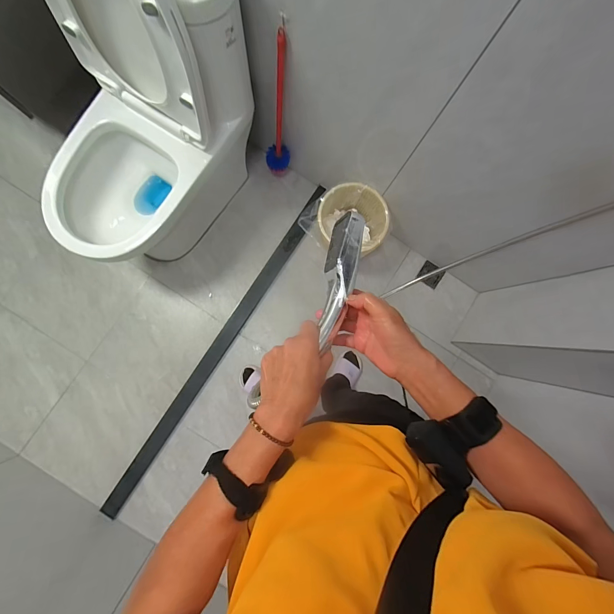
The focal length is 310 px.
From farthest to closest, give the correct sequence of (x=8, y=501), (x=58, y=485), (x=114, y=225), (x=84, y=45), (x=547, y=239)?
1. (x=58, y=485)
2. (x=8, y=501)
3. (x=114, y=225)
4. (x=547, y=239)
5. (x=84, y=45)

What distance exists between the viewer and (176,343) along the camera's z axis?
1.245 meters

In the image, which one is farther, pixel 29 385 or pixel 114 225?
pixel 29 385

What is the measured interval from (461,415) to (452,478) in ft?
0.218

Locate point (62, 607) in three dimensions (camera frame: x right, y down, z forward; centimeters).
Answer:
(-88.9, 109.0, 114.1)

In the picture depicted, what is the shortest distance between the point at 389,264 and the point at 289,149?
606mm

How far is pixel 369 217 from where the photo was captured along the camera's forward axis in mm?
1193

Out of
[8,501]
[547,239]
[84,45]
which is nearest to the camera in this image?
[84,45]

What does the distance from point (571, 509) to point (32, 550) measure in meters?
1.664

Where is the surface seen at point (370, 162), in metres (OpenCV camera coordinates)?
(0.227, -0.518, 1.129)

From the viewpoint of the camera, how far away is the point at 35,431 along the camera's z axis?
118.6 cm

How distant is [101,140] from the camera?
94.7cm

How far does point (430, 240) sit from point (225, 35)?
0.954 m

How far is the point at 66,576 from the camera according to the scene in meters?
1.193

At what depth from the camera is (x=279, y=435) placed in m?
0.309

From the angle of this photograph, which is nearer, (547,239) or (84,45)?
(84,45)

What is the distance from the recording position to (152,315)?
4.136 ft

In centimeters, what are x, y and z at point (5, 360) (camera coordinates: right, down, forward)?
(-115.8, 20.4, 120.8)

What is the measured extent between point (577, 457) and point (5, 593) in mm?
1841

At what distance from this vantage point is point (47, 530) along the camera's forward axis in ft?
3.918

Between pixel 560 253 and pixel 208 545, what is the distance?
3.426 ft

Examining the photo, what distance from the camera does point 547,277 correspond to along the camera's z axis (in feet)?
3.033

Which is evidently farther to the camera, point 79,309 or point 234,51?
point 79,309
